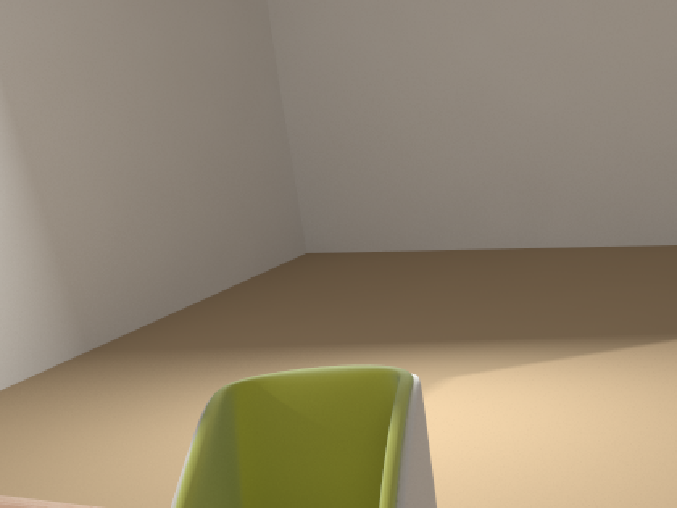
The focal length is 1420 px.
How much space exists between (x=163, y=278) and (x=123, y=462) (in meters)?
2.05

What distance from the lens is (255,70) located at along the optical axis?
7427 mm

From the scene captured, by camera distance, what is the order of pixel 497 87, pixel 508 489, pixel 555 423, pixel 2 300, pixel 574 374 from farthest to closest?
1. pixel 497 87
2. pixel 2 300
3. pixel 574 374
4. pixel 555 423
5. pixel 508 489

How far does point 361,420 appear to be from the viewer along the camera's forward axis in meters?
2.43

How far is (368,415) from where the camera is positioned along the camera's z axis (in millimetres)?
2424

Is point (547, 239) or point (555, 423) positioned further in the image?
point (547, 239)

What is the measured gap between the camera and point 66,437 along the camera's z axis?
204 inches

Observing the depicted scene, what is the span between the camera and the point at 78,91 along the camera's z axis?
631cm

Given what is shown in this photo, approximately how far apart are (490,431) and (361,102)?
3.08 meters

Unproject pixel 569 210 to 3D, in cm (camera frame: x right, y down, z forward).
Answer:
(109, -21, 690)

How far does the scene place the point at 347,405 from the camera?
7.98 ft

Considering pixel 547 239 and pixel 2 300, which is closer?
pixel 2 300

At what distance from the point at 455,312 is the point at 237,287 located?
4.85ft

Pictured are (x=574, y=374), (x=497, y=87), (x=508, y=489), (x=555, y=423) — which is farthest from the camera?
(x=497, y=87)

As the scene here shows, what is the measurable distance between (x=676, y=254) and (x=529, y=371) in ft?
5.42

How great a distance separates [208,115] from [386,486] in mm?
5075

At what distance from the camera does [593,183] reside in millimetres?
6790

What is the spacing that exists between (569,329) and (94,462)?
6.08 feet

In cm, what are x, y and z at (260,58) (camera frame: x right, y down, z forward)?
(-41, -102, 746)

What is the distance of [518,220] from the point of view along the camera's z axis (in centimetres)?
705

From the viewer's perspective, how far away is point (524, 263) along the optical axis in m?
6.76

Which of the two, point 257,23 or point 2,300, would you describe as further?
point 257,23

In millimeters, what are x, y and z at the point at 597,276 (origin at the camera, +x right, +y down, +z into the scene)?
(1102, 82, 6310)
